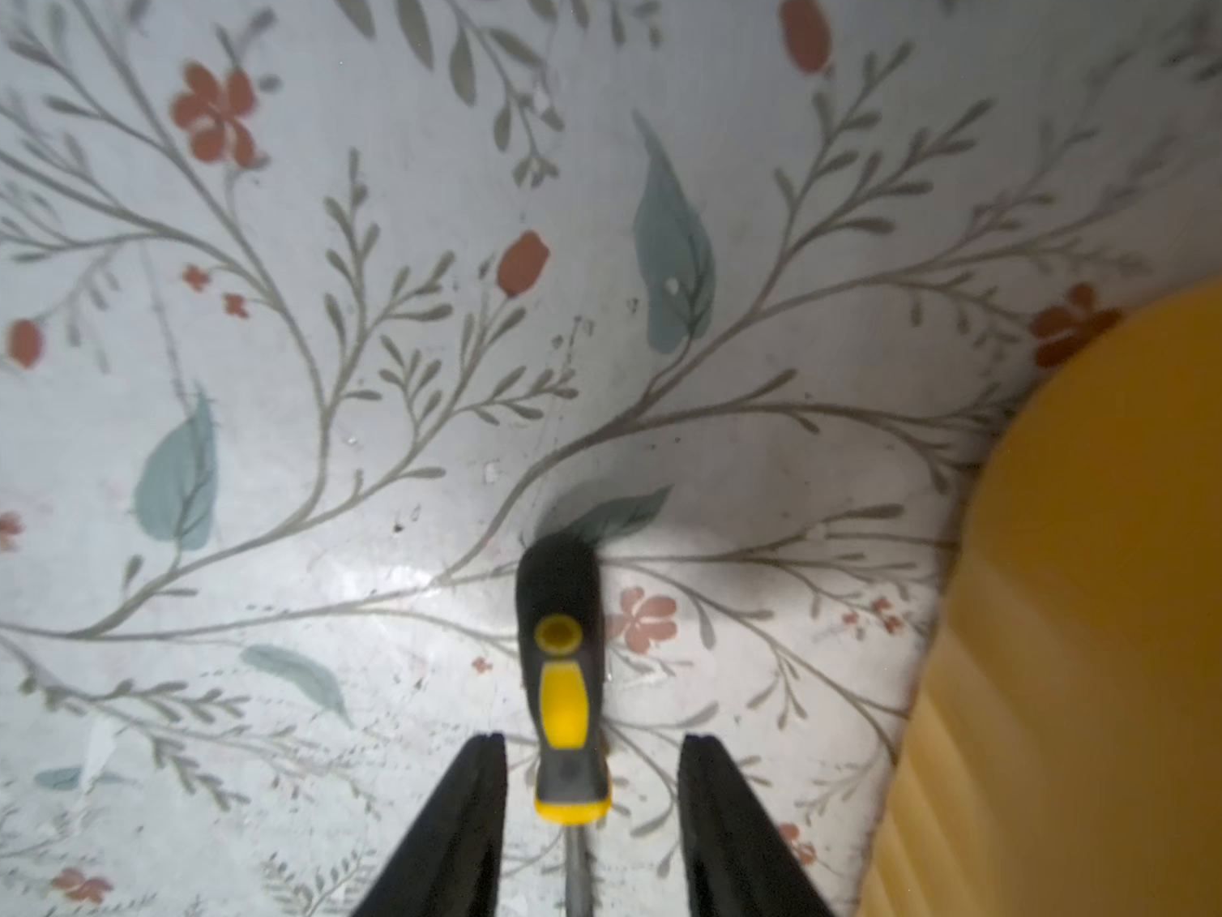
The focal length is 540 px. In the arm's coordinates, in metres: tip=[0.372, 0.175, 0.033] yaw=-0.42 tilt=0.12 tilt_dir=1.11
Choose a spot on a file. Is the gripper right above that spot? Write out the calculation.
File: pixel (561, 700)
Going straight down, the gripper lands at: (602, 720)
Gap right in the image ≈ -0.008 m
Gap up in the image ≈ 0.005 m
Image right, in the arm's axes = (cos(yaw), sin(yaw)) = (cos(-0.42), sin(-0.42)) = (0.913, -0.408)
Image up, in the arm's axes = (-sin(yaw), cos(yaw)) = (0.408, 0.913)
Move = gap right × image right + gap up × image up = -0.008 × (0.913, -0.408) + 0.005 × (0.408, 0.913) = (-0.005, 0.008) m
New position = tip + move = (0.372, 0.175) + (-0.005, 0.008) = (0.367, 0.183) m
Distance to move = √((-0.005)² + 0.008²) = 0.009 m
Lined up (within 0.02 m)? 0.009 < 0.02, so yes
